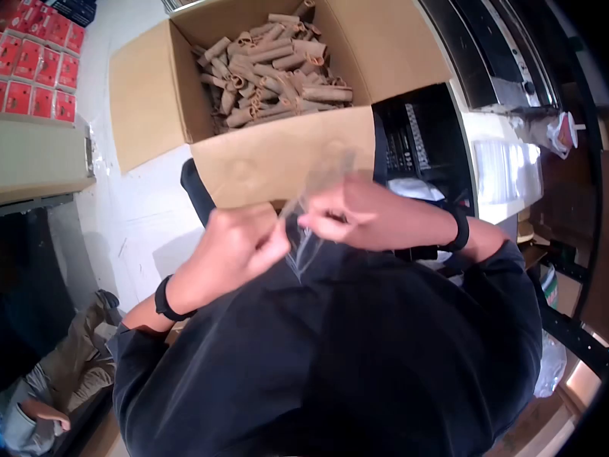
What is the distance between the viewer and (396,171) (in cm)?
77.2

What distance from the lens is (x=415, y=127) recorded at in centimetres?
83.5

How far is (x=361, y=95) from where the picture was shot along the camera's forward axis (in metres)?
0.389

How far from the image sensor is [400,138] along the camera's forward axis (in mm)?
665

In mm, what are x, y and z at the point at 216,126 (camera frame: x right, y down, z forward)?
(-225, -270, 539)

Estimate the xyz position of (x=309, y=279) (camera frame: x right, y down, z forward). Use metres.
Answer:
(0.008, 0.067, 0.305)

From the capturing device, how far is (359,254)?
0.340 metres

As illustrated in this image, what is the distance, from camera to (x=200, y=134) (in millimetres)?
475

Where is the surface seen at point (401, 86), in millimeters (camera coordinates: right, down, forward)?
(163, -225, 303)

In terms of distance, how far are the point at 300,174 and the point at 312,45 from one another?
297mm

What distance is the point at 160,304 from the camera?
0.242 meters

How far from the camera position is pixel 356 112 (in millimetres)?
363

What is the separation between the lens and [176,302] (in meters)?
0.238
